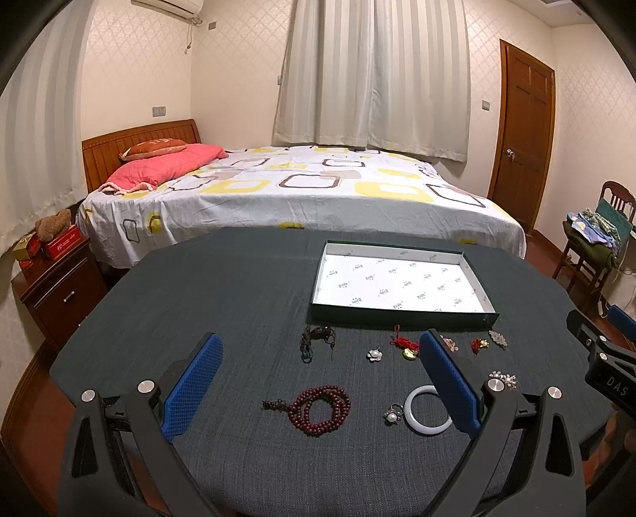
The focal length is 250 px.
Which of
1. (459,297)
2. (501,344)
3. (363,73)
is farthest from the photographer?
(363,73)

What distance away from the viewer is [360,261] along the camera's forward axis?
529mm

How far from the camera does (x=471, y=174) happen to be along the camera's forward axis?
186.0 cm

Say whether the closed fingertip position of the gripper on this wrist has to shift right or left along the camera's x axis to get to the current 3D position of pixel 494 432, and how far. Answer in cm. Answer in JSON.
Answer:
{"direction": "right", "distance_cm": 4.8}

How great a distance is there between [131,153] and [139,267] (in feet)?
3.76

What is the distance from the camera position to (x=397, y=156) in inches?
67.08

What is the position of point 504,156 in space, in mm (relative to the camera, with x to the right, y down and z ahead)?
(1745, -1044, 1657)

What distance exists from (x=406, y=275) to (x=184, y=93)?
2.47 meters

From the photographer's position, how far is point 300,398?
0.26 metres

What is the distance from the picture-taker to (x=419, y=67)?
1364 millimetres

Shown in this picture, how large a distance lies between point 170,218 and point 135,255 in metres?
0.30

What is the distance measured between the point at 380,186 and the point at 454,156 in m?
1.49

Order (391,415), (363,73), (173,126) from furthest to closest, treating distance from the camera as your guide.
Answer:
(173,126)
(363,73)
(391,415)

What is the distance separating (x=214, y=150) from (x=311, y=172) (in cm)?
92.9

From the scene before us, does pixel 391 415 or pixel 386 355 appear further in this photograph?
pixel 386 355

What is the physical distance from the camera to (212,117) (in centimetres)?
182.8

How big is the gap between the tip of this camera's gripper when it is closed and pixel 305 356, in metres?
0.21

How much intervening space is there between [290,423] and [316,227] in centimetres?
57.5

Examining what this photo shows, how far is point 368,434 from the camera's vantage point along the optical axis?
0.741ft

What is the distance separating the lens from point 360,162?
4.294 ft

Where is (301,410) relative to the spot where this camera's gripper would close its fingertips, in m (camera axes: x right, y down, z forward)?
(-0.023, 0.135, 0.120)

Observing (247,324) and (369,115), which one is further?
(369,115)

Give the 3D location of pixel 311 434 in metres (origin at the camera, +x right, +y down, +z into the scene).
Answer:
(-0.010, 0.186, 0.224)

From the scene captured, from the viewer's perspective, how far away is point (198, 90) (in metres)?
1.66

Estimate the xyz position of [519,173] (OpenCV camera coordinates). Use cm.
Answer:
(198.3, -92.2, 170.2)

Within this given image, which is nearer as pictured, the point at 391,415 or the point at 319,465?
the point at 319,465

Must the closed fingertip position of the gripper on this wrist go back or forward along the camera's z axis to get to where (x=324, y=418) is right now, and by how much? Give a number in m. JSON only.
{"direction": "forward", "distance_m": 0.116}
